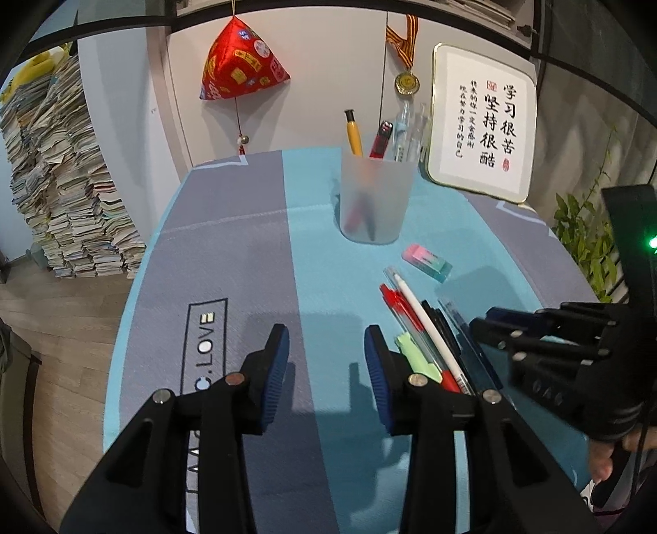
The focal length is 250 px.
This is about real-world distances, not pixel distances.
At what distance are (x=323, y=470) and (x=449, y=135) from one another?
16.30 inches

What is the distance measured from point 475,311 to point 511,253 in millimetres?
117

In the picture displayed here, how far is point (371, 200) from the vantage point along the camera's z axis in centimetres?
21.3

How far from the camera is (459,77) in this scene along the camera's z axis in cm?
26.1

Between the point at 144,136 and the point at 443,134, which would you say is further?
the point at 144,136

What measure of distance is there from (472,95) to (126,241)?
3.707 ft

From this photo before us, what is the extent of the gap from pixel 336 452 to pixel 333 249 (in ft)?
0.59

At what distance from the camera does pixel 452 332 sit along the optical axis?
0.616 ft

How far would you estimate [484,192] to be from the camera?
12.92 inches

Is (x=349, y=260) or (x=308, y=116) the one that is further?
(x=308, y=116)

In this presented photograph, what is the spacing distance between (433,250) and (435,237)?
0.072ft

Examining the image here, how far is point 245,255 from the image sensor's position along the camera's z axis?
242 mm

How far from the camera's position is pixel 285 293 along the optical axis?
0.702 feet

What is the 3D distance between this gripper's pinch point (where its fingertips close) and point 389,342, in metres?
0.07

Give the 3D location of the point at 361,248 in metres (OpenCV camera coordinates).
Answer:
(0.032, -0.019, 0.251)

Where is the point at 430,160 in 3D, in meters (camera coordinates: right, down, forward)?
(0.148, -0.159, 0.326)

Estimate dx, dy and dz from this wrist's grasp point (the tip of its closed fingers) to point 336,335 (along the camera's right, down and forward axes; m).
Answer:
(0.005, 0.017, 0.058)

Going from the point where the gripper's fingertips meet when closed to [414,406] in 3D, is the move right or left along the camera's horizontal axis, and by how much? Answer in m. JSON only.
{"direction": "right", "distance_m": 0.027}

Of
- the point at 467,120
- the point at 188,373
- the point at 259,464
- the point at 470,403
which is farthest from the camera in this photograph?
the point at 467,120

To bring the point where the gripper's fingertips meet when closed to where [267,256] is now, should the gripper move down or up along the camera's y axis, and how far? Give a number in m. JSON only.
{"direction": "up", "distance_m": 0.047}

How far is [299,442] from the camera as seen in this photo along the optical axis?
0.13m

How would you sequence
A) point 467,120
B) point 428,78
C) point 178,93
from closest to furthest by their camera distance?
1. point 467,120
2. point 178,93
3. point 428,78

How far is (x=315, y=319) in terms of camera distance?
0.20 metres

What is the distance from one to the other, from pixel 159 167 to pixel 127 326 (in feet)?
1.71

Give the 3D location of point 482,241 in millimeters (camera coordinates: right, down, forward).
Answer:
(183, -32, 262)

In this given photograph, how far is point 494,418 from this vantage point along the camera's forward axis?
0.171ft

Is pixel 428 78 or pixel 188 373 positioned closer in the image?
pixel 188 373
